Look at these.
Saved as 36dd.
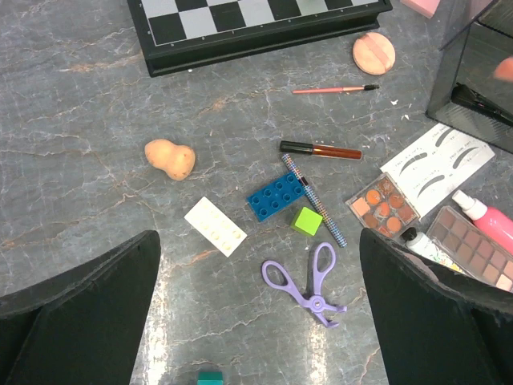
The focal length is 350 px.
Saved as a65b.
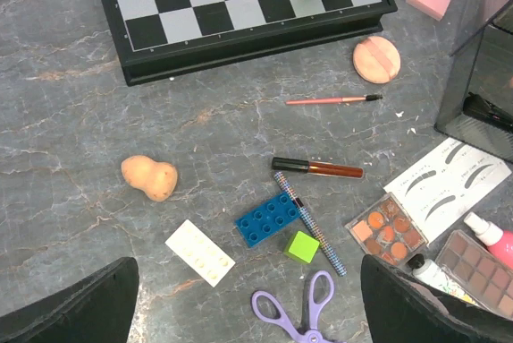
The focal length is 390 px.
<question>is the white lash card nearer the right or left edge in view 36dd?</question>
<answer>right</answer>
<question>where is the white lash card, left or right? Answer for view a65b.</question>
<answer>right</answer>
